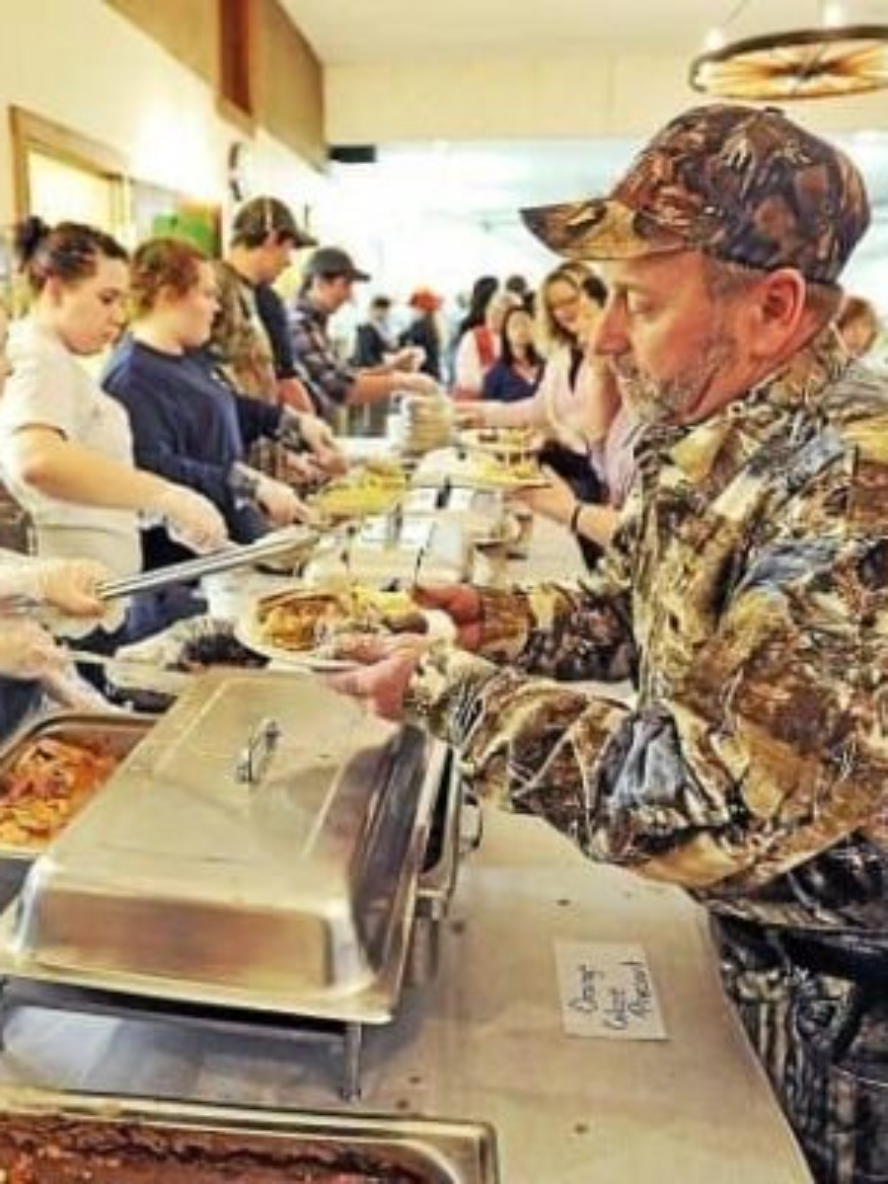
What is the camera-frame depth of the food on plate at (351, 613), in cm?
130.6
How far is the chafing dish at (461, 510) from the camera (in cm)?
246.2
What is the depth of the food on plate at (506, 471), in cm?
299.4
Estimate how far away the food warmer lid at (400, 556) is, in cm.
194.5
